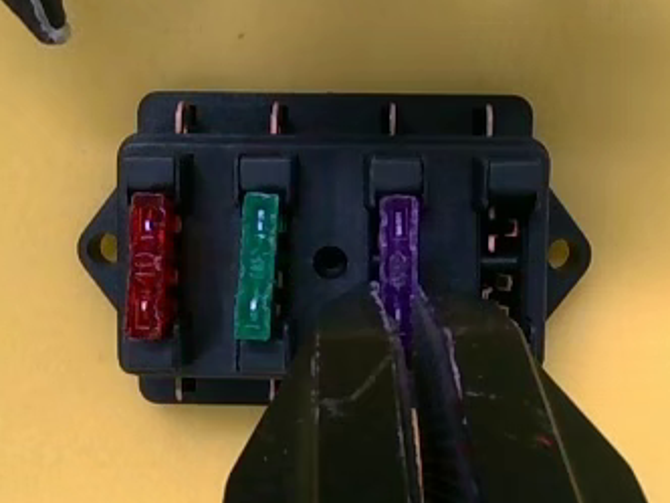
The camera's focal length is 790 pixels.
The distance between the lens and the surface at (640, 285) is 14.0 centimetres.
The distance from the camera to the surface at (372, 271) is 12.5 centimetres.
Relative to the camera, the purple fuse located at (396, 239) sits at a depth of 11.7 centimetres.
